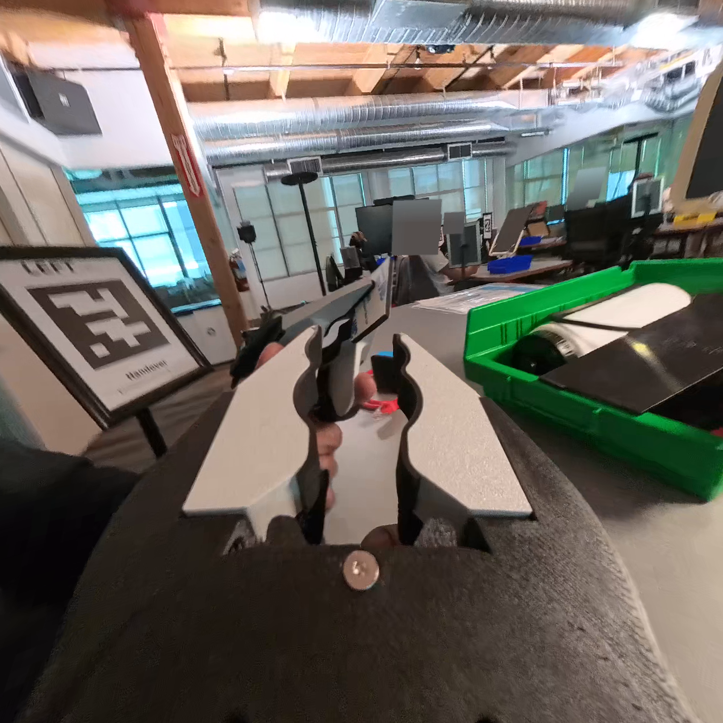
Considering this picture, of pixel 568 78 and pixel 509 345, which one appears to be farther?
pixel 568 78

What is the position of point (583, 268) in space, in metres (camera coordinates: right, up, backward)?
(2.659, 1.114, -3.627)

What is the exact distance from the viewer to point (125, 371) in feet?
1.71

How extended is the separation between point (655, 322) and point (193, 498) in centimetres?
37.2

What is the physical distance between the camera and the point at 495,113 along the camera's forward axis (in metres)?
4.95

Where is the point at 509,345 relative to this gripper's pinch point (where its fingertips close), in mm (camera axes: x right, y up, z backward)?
(173, 4, -196)

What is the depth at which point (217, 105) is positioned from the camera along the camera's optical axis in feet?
12.30

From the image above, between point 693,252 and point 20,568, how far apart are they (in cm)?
622.4

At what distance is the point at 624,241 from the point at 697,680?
4.05 meters

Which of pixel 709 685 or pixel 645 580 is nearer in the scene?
pixel 709 685

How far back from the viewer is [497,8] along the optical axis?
2.38 meters

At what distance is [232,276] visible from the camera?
2855 mm

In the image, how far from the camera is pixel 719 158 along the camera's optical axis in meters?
0.46

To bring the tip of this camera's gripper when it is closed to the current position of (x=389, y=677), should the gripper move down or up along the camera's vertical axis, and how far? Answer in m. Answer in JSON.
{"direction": "down", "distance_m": 0.057}

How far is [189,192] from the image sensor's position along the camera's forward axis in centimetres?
258.4

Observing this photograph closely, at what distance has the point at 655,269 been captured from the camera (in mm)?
388

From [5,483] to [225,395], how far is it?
0.33 m

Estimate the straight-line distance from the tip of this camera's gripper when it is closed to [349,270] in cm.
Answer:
444.8

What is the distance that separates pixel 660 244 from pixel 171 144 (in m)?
6.10

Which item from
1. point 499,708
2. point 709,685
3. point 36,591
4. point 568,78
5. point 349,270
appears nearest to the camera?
point 499,708

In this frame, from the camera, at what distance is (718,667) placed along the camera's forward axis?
122 mm

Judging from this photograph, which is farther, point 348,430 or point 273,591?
point 348,430

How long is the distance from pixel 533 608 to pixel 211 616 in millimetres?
49

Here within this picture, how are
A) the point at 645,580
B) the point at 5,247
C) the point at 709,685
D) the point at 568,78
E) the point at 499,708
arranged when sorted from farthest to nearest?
the point at 568,78
the point at 5,247
the point at 645,580
the point at 709,685
the point at 499,708

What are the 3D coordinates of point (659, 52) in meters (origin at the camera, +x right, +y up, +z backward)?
(4.059, 4.208, -4.126)

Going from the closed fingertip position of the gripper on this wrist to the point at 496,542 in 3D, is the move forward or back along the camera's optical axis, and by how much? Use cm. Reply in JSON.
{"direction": "back", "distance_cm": 9.4}

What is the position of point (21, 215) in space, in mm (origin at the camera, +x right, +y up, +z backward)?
(-2583, 1111, -2303)
